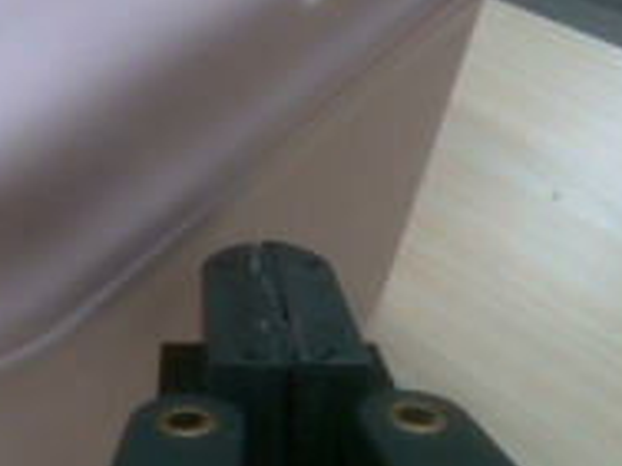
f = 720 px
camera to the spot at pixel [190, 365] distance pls 8.4 cm
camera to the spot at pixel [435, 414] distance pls 7.4 cm
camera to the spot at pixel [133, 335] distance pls 9.4 cm
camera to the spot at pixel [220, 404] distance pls 7.3 cm
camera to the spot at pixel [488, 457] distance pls 6.7 cm
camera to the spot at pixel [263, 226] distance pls 12.0 cm
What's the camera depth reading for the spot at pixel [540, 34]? 35.6 cm
